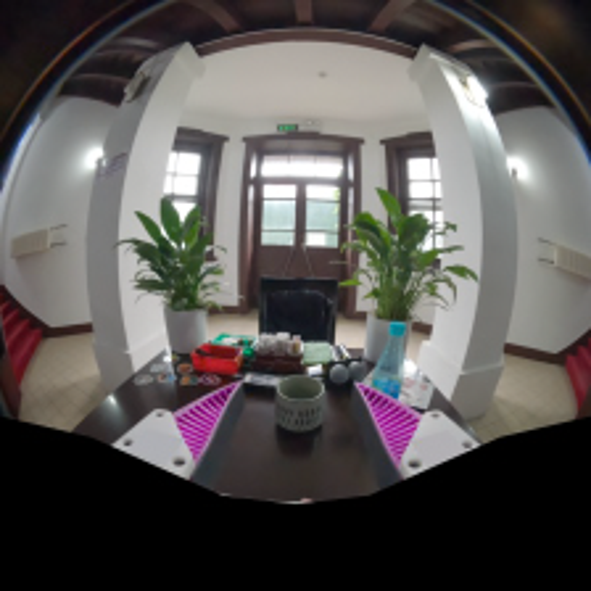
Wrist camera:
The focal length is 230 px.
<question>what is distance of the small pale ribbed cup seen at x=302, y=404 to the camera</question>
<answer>I'd estimate 380 mm.</answer>
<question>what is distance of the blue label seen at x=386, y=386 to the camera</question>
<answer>I'd estimate 373 mm.</answer>
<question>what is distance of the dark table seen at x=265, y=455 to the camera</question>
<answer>I'd estimate 337 mm.</answer>
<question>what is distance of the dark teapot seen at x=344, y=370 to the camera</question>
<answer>I'd estimate 573 mm.</answer>
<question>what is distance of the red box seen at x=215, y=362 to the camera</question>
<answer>I'd estimate 610 mm.</answer>
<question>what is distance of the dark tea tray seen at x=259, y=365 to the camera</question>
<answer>I'd estimate 656 mm.</answer>
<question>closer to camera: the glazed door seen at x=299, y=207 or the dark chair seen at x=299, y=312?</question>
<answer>The dark chair, I think.</answer>
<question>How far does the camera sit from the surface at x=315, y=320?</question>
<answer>Depth: 1147 mm.</answer>
